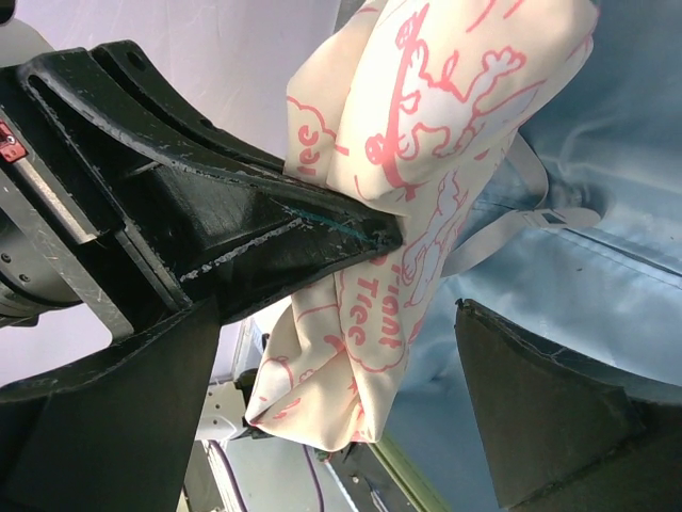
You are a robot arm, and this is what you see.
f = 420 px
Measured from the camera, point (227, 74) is 0.644 m away.
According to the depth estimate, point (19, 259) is 0.138 m from the camera.
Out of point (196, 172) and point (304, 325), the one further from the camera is point (304, 325).
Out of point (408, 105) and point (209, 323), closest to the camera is point (408, 105).
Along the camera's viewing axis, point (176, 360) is 0.110 m out.
